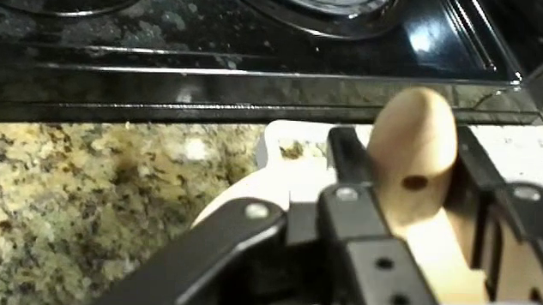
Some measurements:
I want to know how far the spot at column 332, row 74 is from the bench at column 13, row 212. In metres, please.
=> 0.247
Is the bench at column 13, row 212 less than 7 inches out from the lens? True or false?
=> false
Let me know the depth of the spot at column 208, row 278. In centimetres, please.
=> 10.2
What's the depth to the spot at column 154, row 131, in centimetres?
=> 47.0
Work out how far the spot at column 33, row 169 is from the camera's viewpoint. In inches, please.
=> 16.4
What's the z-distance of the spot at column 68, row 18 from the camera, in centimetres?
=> 42.6
